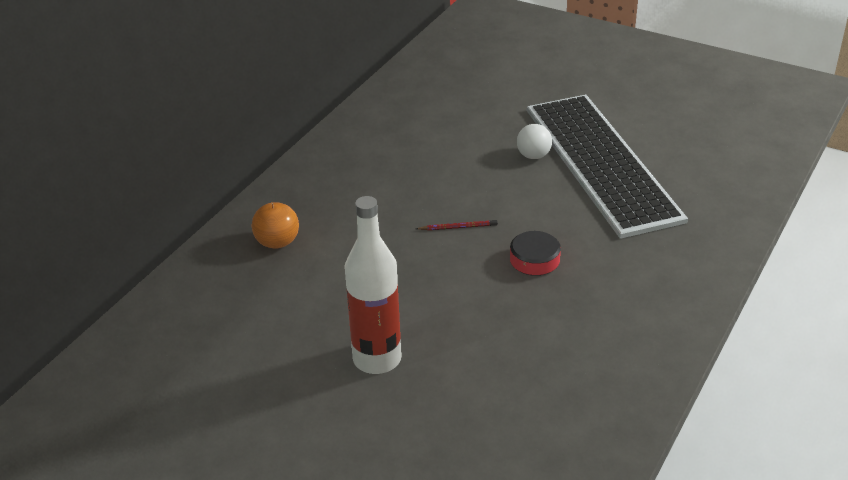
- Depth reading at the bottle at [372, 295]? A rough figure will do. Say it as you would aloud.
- one hundred sixty-seven centimetres
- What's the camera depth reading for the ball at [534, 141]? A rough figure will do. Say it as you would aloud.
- two hundred sixteen centimetres
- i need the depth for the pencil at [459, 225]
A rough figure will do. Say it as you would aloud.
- two hundred four centimetres
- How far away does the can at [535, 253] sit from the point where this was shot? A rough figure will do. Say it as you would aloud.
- one hundred ninety-four centimetres
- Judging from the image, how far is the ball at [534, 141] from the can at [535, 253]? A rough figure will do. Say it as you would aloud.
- thirty-one centimetres
